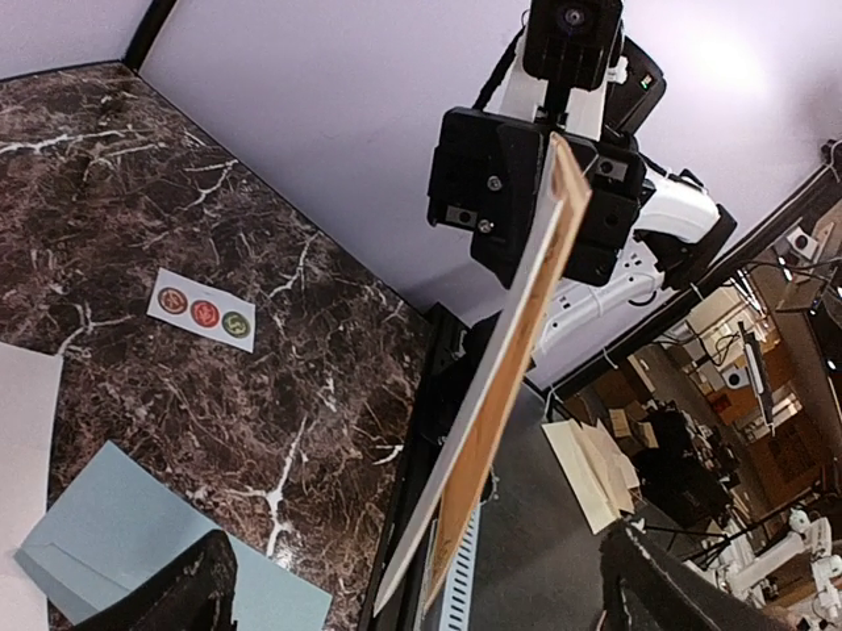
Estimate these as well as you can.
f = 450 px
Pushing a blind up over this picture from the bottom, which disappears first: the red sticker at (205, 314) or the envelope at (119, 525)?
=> the envelope
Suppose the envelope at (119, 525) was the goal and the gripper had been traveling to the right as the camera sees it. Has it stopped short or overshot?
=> overshot
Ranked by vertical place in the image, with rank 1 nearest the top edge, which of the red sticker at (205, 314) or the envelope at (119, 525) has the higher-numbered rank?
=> the envelope
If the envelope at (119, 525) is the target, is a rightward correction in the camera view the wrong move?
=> yes
